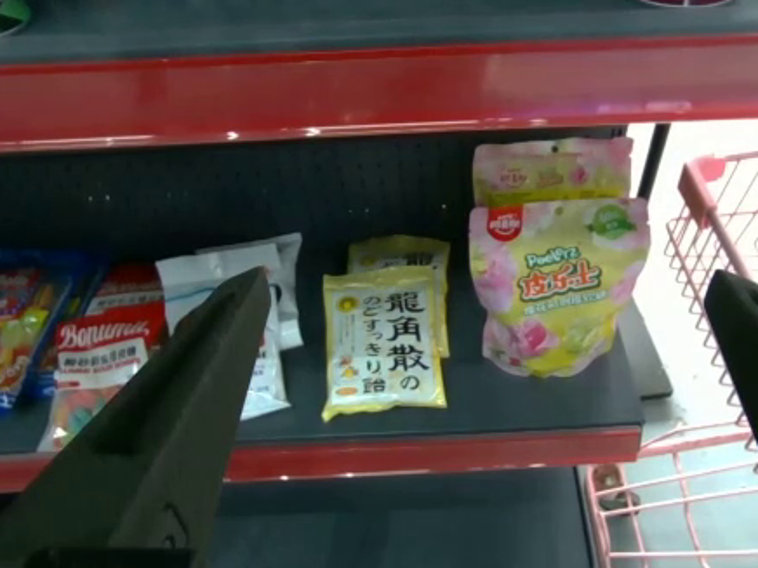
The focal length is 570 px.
(1) Before I do anything, I need to know how wide the yellow packet at (379, 301) is.
Solution: 12.1 centimetres
(2) Camera-to-yellow packet at (379, 301) range?
Solution: 67.1 centimetres
